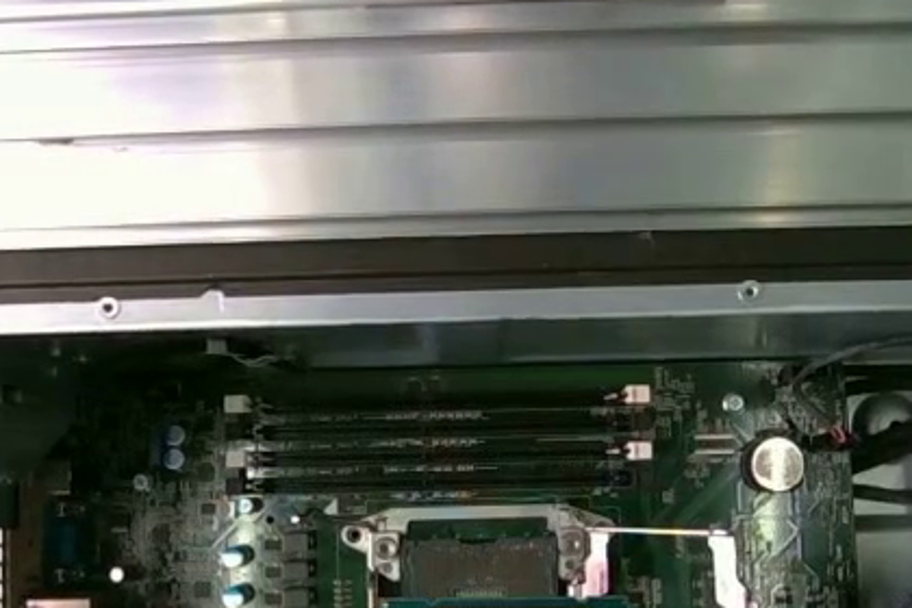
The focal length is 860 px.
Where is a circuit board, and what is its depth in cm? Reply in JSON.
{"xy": [211, 509], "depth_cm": 32.9}
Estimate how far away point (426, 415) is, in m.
0.329
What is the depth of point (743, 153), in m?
0.355
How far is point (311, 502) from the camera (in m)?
0.328
